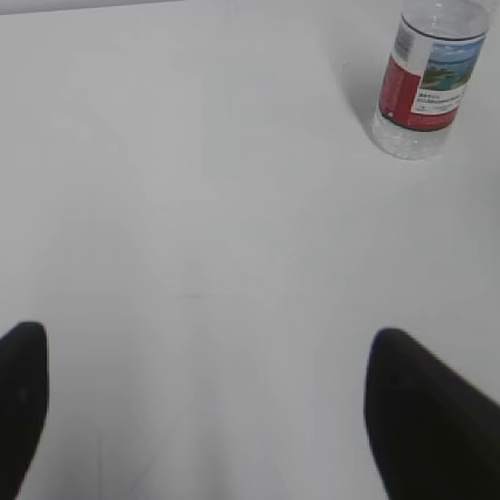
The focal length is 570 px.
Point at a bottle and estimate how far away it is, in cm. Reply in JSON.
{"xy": [432, 62], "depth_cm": 41.9}
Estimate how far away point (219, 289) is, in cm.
41.1
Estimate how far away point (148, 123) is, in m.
0.542
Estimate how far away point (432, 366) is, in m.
0.100
